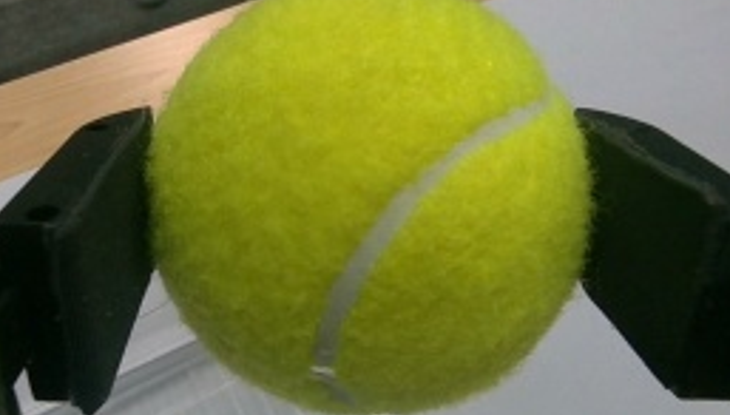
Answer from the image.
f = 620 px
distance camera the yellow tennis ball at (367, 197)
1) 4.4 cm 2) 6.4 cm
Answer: 2)
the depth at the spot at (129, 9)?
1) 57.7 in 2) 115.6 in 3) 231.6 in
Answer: 1)
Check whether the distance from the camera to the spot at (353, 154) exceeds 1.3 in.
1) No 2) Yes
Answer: 2)
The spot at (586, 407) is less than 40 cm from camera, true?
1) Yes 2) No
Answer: 1)
